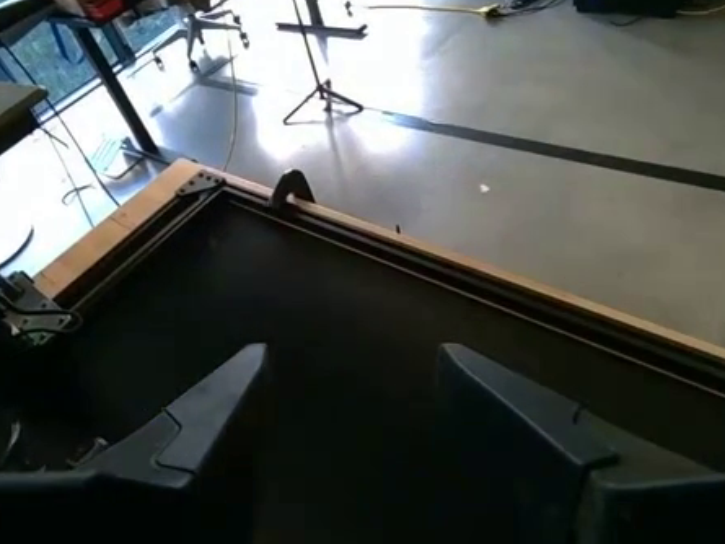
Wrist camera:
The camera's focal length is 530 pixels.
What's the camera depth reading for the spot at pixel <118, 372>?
roughly 60.6 centimetres
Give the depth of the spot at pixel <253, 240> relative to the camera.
roughly 72.0 centimetres
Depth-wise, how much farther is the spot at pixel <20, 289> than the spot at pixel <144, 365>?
roughly 10.8 centimetres
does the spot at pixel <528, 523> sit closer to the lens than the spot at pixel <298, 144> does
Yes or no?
yes
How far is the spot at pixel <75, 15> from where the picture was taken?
roughly 208.5 centimetres
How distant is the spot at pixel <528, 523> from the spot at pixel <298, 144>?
roughly 256.9 centimetres
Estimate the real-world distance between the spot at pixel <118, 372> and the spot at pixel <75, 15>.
roughly 209.4 centimetres
